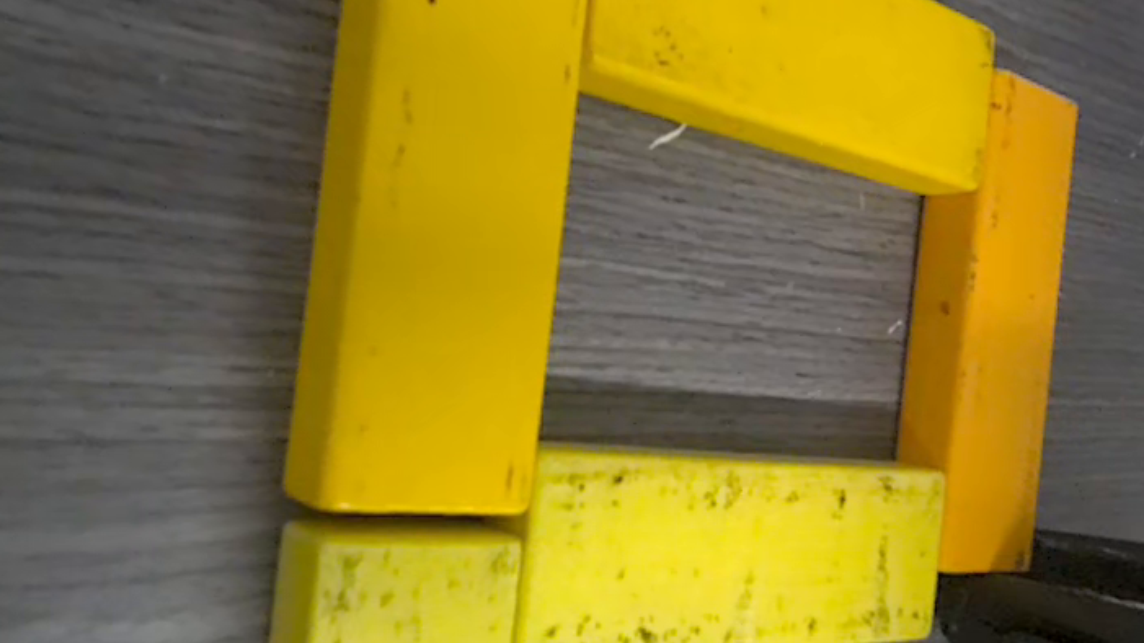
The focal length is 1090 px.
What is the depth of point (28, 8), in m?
0.121
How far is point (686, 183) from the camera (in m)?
0.180
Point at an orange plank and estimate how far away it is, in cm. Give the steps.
Pixel: (989, 235)
Opposite edges: (957, 571), (1009, 75)
Span in pixels = sqrt((1009 - 957)^2 + (571 - 75)^2) = 499 px
True span ≈ 8.9 cm
Distance from the camera = focal length * true span / span in pixels = 1090 * 8.9 / 499 = 19.4 cm
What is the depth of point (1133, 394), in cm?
27.2
